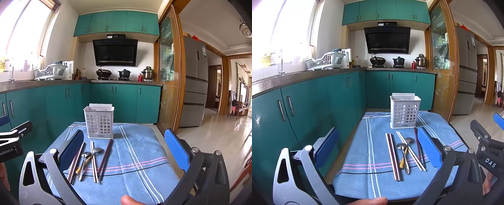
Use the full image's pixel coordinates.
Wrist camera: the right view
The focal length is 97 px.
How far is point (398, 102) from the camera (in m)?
0.435
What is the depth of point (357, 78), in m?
1.279
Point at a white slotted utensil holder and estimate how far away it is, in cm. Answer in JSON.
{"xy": [404, 111], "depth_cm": 45.1}
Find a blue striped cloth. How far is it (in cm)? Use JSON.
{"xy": [362, 157], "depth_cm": 30.3}
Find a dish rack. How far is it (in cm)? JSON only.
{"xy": [326, 61], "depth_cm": 79.9}
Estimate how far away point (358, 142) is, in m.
0.387
